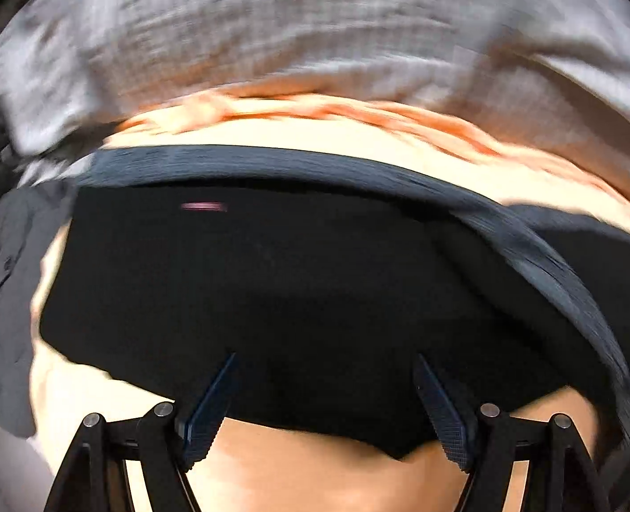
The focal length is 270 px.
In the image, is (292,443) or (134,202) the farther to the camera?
(134,202)

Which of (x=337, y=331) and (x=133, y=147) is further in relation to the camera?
(x=133, y=147)

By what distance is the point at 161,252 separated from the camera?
0.184 m

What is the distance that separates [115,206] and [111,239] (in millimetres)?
34

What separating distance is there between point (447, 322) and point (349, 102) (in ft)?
0.653

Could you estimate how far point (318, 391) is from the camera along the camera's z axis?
159 millimetres

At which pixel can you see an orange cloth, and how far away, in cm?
(324,480), 15.3 cm

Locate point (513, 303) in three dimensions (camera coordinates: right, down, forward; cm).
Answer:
(15.7, 3.4, 17.6)

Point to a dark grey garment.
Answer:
[0,289]

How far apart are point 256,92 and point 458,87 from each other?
178 mm

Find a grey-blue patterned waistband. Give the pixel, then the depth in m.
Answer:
[369, 173], 0.195 m

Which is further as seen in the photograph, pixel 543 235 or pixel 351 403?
pixel 543 235

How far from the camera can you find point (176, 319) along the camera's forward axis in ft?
0.553

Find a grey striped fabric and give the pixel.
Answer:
[324,35]

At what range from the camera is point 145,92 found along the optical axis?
0.680ft

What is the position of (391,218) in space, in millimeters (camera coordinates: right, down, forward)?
(58, -29, 204)

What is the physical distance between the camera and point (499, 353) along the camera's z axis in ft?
0.546

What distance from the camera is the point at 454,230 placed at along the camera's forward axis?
0.197 meters

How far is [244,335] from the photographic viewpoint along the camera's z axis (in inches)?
6.65

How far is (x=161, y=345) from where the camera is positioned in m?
0.162

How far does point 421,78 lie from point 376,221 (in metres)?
0.135
